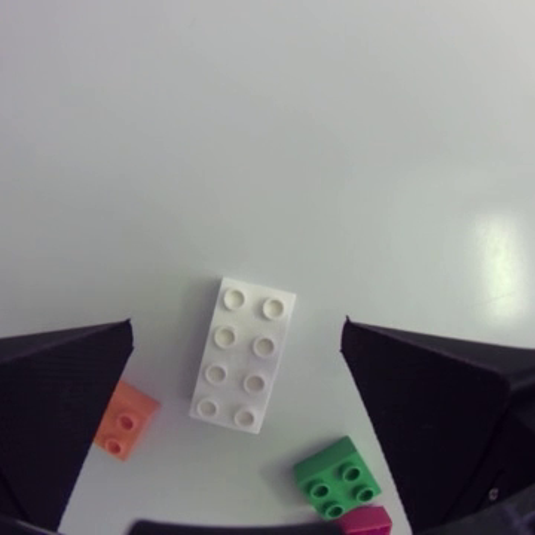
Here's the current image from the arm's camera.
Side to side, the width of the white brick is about 3 cm.
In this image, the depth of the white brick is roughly 14 cm.
